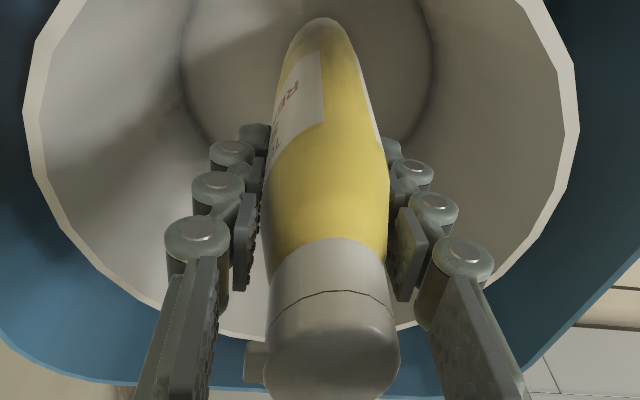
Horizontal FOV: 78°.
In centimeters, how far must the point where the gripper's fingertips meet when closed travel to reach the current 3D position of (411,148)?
14.4

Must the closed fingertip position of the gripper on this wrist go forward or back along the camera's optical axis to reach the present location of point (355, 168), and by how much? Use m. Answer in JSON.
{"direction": "back", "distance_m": 0.050}

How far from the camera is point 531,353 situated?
217 mm

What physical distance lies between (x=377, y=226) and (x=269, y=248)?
30mm

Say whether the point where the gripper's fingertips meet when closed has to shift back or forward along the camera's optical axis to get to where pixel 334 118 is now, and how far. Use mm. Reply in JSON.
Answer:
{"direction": "back", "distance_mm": 40}

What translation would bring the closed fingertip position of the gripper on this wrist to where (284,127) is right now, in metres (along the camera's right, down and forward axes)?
(-0.011, -0.014, -0.026)

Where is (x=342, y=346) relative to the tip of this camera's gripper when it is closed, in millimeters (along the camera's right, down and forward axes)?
(5, 38, -72)

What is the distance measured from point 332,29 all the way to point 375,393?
0.485 ft

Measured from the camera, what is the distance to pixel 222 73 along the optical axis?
0.249 meters

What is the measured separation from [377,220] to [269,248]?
31 mm

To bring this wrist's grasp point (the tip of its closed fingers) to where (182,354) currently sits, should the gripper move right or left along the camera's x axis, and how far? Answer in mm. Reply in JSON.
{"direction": "left", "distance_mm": 23}

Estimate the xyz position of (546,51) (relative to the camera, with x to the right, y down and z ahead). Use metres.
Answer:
(0.071, -0.047, 0.123)

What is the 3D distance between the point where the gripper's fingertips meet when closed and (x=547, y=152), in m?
0.091

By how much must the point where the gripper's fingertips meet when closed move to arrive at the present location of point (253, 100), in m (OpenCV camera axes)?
(-0.044, -0.057, 0.112)

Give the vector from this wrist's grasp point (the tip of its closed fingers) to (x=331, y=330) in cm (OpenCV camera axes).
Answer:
(0.2, 3.4, -7.5)

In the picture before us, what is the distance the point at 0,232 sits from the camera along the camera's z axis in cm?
17.8

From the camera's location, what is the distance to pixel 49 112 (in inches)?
5.44

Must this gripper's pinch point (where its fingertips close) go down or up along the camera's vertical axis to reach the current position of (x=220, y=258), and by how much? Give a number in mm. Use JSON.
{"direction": "down", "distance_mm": 22}

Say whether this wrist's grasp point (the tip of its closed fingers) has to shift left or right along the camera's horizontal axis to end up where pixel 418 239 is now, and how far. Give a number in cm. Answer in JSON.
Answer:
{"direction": "right", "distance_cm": 2.6}

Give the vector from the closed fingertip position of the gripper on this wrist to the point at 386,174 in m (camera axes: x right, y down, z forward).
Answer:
(0.019, 0.001, -0.036)
